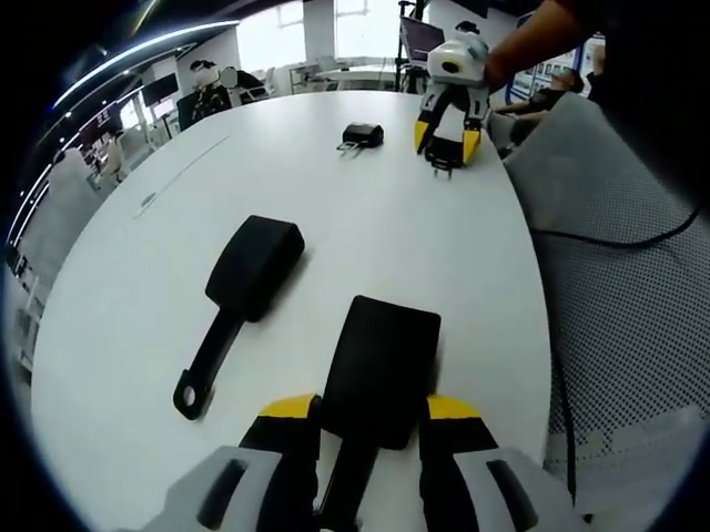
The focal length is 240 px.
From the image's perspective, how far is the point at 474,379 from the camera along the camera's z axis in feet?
0.412

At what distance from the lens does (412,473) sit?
0.096 meters

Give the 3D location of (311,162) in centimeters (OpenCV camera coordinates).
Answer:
(-7.2, -16.0, 27.1)

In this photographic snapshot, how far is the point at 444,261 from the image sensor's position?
0.578ft

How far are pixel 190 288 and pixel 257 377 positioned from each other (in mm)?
109

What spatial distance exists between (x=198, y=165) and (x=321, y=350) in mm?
438

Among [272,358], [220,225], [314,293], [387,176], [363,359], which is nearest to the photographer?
[363,359]

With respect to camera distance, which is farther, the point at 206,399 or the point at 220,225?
the point at 220,225

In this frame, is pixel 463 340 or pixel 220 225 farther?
pixel 220 225

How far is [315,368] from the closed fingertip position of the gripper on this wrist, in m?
0.039

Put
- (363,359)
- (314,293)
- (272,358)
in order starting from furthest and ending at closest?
(314,293) → (272,358) → (363,359)

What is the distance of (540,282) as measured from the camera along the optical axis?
165 mm

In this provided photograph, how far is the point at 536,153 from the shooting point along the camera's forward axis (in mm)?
226

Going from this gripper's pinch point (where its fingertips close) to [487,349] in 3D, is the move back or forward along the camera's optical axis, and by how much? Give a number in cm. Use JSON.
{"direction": "forward", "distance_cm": 2.0}

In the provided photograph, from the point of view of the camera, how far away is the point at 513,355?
5.20 inches

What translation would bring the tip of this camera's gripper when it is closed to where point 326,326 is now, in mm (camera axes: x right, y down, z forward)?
(-29, -32, 32)

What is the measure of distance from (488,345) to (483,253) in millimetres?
82

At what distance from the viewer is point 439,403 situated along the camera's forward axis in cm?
9.0

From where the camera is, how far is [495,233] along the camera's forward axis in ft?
0.641

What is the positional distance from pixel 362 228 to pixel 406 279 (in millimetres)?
62

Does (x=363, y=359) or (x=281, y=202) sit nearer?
(x=363, y=359)

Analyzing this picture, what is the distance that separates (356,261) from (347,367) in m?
0.094

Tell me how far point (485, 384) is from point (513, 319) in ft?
0.178

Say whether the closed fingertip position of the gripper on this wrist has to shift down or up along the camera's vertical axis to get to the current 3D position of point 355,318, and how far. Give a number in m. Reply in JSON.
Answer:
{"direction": "up", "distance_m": 0.042}

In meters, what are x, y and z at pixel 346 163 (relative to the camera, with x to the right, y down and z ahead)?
(-0.025, -0.151, 0.265)

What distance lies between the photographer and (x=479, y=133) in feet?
0.761

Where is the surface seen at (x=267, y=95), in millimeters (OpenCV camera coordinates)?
(-1664, -3189, 2740)
